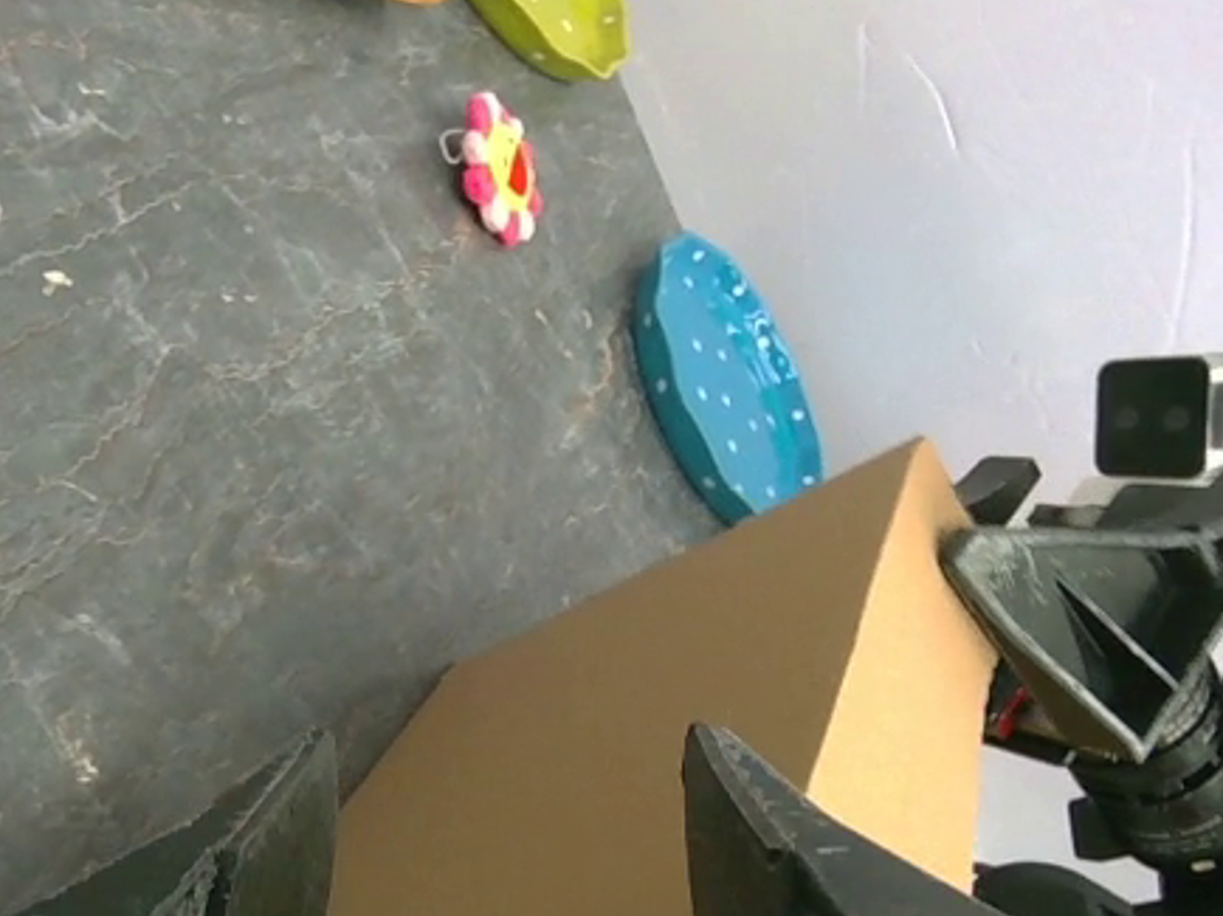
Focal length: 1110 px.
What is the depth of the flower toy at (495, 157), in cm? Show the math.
Physical size ≈ 6.6 cm
Edges: (484, 95), (512, 244)
Size in pixels = √((512 − 484)² + (244 − 95)²) = 152 px
Depth = focal length × physical size / size in pixels = 1110 × 6.6 / 152 = 48.2 cm
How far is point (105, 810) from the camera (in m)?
0.279
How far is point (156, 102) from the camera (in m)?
0.368
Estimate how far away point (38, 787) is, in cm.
26.6
